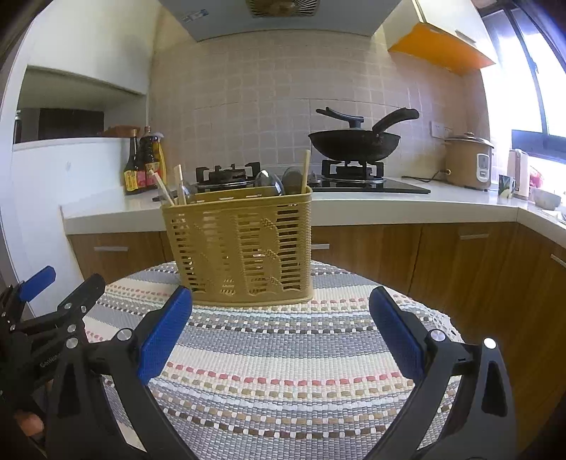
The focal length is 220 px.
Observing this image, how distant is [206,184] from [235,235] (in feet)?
1.518

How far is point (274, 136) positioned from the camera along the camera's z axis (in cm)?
89.9

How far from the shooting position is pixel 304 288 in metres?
0.276

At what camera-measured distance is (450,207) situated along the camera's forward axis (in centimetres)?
38.3

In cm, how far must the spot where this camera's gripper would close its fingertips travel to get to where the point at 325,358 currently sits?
12.0

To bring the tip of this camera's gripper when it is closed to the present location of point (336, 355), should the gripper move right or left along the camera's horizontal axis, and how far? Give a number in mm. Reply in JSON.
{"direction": "right", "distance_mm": 54}

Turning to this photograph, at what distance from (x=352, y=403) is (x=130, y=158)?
0.982 metres

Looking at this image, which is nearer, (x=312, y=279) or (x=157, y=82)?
(x=312, y=279)

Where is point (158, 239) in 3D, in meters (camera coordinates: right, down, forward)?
(-0.281, 0.020, 0.438)

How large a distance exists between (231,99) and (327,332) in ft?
3.219

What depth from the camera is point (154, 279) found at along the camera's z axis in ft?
1.132

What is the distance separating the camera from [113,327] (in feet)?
0.720

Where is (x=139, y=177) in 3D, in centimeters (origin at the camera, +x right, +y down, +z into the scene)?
(-57.0, -21.0, 71.7)

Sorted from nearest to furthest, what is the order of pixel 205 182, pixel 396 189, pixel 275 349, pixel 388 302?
1. pixel 388 302
2. pixel 275 349
3. pixel 396 189
4. pixel 205 182

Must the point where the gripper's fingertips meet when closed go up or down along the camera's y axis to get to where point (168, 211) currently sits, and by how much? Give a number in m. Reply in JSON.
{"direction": "up", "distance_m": 0.059}

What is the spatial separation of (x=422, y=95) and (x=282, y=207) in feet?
3.734

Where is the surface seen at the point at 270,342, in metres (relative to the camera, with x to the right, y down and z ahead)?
(-0.013, 0.123, 0.217)

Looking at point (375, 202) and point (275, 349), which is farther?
point (375, 202)

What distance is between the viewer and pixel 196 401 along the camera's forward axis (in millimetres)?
142

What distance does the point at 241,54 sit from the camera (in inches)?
30.08

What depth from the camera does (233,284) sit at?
0.268m

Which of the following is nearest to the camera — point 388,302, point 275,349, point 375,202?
point 388,302

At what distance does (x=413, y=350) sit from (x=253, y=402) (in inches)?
6.11

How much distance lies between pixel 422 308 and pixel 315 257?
0.243 meters

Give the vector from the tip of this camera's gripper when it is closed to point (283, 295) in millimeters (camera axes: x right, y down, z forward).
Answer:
(1, 49, 147)

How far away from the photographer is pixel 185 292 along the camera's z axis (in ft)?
0.342

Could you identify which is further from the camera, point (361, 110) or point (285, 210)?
point (361, 110)
